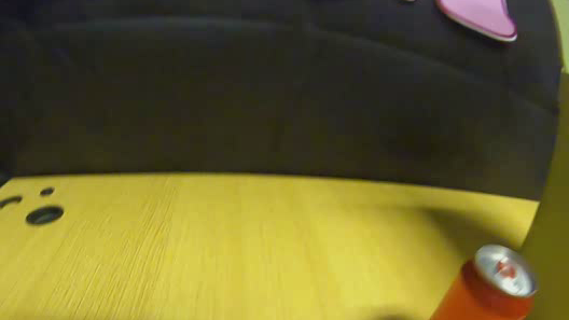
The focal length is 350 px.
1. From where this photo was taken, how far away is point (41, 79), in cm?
approximately 34.5 cm
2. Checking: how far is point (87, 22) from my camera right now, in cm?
approximately 32.6 cm
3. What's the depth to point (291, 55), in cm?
approximately 39.8 cm
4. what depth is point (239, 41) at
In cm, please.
approximately 37.9 cm
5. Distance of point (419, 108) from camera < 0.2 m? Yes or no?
no
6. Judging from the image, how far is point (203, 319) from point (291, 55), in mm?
approximately 335 mm
